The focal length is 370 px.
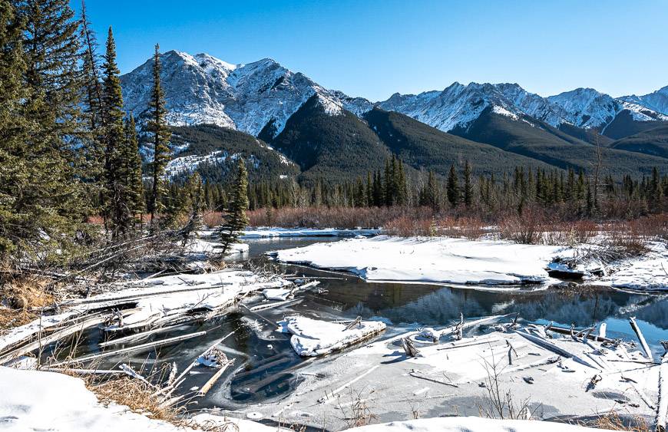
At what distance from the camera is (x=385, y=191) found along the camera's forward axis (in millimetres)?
69688

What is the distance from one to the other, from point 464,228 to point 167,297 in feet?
92.3

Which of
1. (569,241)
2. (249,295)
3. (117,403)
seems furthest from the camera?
(569,241)

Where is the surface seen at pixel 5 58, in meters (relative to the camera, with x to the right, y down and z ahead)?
(-10.02, -4.81, 11.22)

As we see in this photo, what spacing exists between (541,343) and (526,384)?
2588mm

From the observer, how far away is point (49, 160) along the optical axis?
36.0 ft

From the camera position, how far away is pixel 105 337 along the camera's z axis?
10.8m

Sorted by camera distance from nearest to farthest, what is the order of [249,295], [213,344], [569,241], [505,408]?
[505,408] → [213,344] → [249,295] → [569,241]

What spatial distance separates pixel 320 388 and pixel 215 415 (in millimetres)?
2376

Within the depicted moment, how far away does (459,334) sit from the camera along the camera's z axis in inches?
401

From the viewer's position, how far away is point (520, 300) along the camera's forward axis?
15398 mm

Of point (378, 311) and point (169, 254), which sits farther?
point (169, 254)

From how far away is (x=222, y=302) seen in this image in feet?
45.9

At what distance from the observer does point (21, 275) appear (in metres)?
11.4

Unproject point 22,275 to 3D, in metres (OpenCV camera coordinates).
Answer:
(-9.68, 1.84, 11.42)

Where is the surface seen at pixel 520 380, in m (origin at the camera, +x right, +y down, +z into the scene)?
(3.89, 3.42, 7.65)

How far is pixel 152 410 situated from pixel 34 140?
1183cm

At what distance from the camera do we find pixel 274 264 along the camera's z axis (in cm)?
2531

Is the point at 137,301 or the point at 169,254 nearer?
the point at 137,301

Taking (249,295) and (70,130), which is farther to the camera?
(249,295)

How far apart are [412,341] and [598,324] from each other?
21.4 feet

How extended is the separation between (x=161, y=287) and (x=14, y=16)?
1053 cm

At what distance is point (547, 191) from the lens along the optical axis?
6694cm
